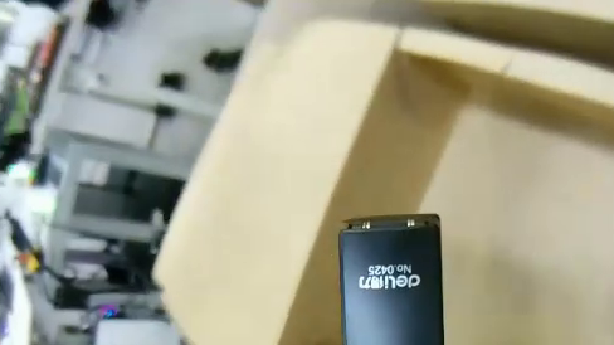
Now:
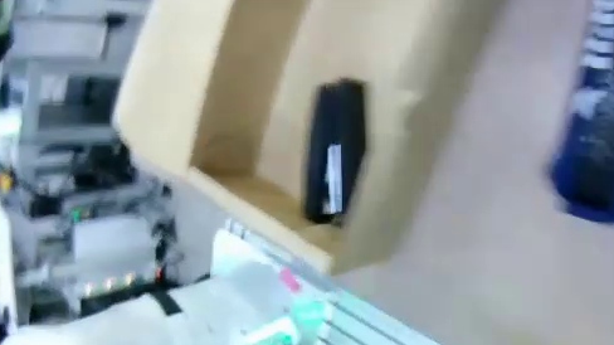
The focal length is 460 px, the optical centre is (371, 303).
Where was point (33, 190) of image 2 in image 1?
[60, 276]
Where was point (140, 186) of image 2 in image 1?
hidden
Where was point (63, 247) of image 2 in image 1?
[85, 339]
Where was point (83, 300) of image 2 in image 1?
out of view
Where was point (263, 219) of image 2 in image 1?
out of view
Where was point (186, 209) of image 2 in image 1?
hidden
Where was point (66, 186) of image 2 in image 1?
[95, 278]
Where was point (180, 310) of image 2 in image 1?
out of view
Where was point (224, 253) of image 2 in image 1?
out of view
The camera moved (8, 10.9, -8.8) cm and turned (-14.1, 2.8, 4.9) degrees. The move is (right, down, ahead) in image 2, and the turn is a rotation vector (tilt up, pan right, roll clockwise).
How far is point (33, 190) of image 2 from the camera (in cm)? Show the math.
Match in image 1: (60, 276)
Lens distortion: too large to triangulate
Estimated depth ≈ 139.4 cm
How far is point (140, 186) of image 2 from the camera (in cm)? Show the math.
Match in image 1: hidden, so can't triangulate
Estimated depth ≈ 181.4 cm
